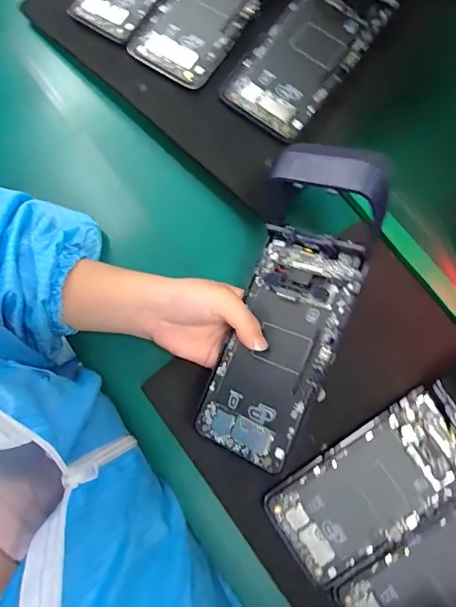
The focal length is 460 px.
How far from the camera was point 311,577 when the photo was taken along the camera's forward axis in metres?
0.348

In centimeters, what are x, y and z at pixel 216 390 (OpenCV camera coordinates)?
(-0.9, 6.4, 33.4)

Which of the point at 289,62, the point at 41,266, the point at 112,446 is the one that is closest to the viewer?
the point at 112,446

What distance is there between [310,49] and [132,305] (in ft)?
0.846

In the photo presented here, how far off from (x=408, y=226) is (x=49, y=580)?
351mm

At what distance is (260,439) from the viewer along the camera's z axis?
1.005 ft

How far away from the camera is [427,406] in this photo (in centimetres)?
36.2

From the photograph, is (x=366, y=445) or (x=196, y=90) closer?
(x=366, y=445)

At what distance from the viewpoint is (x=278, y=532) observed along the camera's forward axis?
0.353 metres

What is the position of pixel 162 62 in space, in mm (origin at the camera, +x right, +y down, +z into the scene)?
(-57, -210, 398)

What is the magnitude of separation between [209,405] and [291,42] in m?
0.305

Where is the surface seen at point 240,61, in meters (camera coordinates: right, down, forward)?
(0.011, -0.204, 0.386)

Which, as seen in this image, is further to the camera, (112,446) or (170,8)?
(170,8)

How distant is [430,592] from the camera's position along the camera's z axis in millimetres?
339

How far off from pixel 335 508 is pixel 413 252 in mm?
219

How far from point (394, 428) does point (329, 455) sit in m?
0.055

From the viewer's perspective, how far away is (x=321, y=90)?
14.79 inches

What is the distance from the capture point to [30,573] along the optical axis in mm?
194

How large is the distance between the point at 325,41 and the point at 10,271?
1.030 feet

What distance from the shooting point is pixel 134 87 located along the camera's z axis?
0.408 m

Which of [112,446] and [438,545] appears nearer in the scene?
[112,446]

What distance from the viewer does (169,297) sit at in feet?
1.115

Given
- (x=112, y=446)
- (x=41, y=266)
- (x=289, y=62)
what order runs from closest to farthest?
1. (x=112, y=446)
2. (x=41, y=266)
3. (x=289, y=62)
